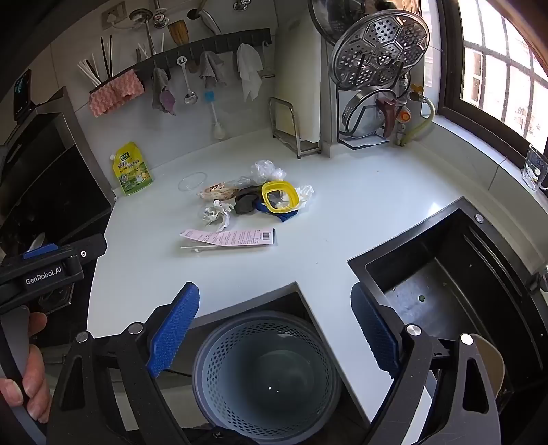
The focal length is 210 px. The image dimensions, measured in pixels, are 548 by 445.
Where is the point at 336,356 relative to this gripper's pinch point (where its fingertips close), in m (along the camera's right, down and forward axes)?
(0.083, 0.131, 0.117)

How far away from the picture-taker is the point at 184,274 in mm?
374

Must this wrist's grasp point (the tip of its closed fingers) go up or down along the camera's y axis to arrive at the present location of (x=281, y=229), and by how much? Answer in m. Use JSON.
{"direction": "up", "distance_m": 0.045}

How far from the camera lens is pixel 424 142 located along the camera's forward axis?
1.723ft

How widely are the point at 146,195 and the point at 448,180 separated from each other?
3.167 feet

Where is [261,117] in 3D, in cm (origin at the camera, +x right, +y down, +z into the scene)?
(-4.8, -42.3, 68.5)

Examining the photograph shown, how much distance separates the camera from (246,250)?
39.4 centimetres

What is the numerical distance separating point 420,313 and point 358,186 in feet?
1.230

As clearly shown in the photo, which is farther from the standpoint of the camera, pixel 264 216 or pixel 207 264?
pixel 264 216

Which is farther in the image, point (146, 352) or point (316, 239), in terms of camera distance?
point (316, 239)

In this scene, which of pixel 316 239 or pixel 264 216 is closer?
pixel 316 239

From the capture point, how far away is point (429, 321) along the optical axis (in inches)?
15.86

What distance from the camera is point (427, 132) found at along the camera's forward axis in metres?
0.493

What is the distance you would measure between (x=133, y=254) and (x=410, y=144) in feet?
2.991

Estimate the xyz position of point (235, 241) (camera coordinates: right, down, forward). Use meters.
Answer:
(-0.076, 0.014, 0.396)

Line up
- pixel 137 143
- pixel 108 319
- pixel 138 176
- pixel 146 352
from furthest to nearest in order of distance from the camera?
pixel 138 176 → pixel 137 143 → pixel 108 319 → pixel 146 352

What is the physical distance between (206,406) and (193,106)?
2.647 ft

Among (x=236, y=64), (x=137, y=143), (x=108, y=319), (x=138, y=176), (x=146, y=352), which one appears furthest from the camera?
(x=138, y=176)

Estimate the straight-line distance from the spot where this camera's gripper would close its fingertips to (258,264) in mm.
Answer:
242

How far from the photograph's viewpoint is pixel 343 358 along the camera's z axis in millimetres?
242

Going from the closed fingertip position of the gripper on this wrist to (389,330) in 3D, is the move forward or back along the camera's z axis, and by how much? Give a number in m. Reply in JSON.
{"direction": "back", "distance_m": 0.061}

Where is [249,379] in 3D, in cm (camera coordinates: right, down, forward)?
(-7.0, 39.4, 46.8)

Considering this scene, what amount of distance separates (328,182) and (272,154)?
235mm

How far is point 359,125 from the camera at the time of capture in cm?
49.6

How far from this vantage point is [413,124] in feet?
1.707

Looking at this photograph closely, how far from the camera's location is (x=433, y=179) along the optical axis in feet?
1.547

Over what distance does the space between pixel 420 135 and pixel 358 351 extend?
2.236 feet
